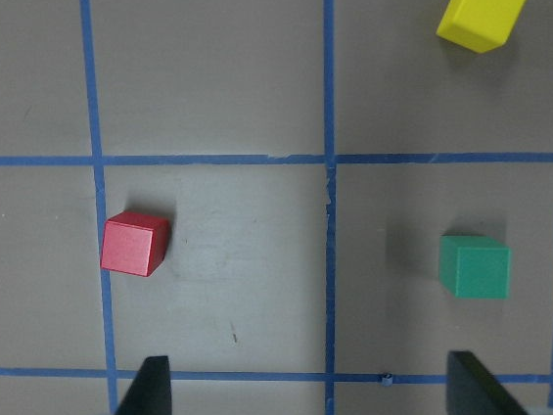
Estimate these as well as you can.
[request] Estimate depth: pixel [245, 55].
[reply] 44.5 centimetres
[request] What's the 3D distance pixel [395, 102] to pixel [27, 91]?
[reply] 37.1 centimetres
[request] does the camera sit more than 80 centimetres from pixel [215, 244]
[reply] Nope
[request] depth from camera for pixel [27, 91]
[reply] 45.5 centimetres
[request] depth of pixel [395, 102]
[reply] 44.9 centimetres
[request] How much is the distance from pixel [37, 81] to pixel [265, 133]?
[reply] 23.7 centimetres
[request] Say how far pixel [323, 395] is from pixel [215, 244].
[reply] 20.6 centimetres
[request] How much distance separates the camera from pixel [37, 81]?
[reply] 45.3 centimetres
